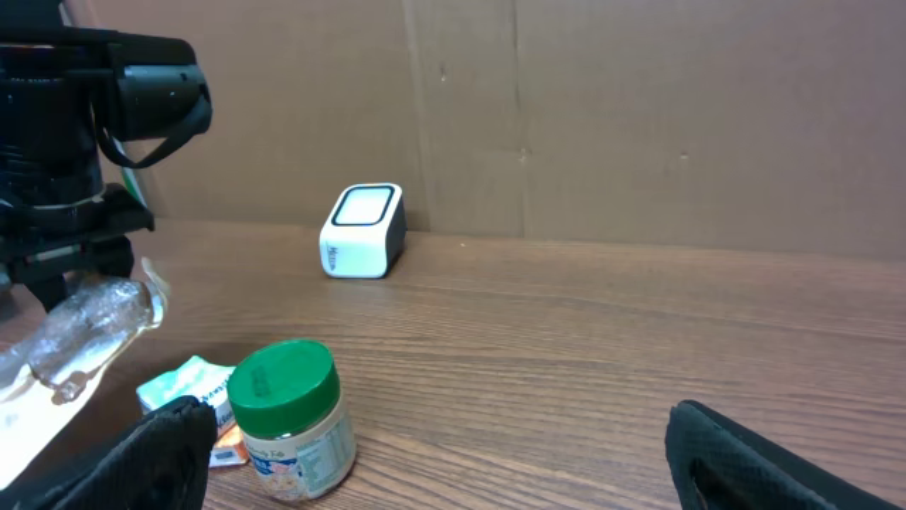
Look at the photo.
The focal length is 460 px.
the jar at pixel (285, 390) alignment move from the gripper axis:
left by 10 cm, down by 11 cm
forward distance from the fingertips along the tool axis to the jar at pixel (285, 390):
14 cm
